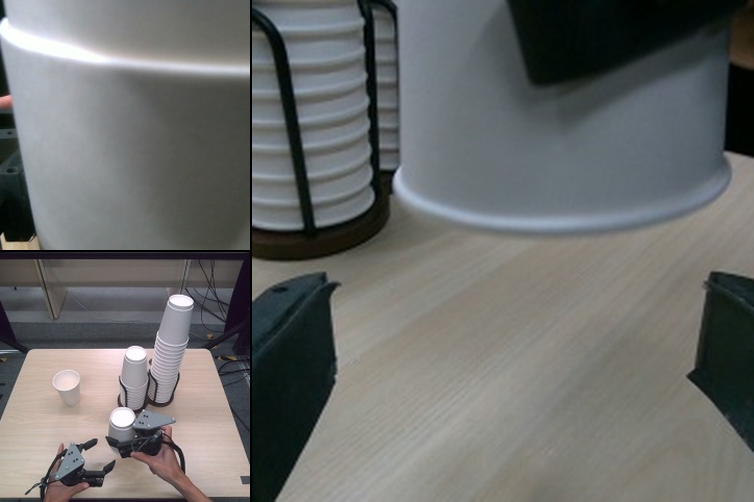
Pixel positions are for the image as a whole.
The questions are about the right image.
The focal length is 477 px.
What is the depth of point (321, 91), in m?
0.236
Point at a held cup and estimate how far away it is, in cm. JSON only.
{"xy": [562, 121], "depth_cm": 8.9}
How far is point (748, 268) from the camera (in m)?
0.280
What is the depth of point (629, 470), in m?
0.165
